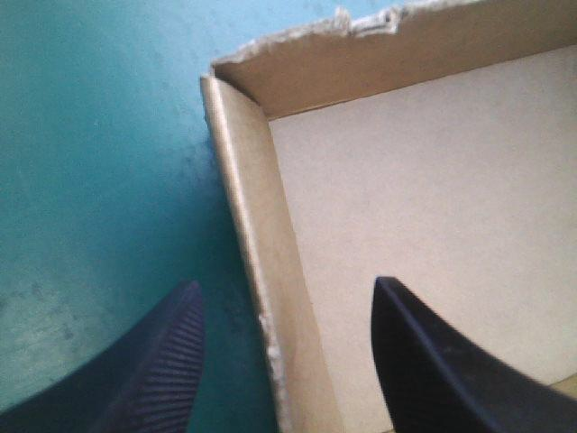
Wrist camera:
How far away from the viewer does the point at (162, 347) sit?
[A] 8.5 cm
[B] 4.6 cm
A
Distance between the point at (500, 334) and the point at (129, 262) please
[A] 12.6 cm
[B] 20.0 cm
B
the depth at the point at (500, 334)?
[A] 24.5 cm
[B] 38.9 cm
A
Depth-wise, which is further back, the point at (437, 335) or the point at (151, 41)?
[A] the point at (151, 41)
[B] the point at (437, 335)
A
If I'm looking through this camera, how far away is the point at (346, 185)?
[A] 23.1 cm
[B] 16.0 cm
A
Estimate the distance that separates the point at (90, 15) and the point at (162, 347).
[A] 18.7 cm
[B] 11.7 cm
A
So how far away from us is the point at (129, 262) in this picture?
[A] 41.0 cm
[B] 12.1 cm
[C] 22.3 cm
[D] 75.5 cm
C
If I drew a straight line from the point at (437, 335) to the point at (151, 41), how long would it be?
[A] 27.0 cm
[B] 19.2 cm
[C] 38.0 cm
B
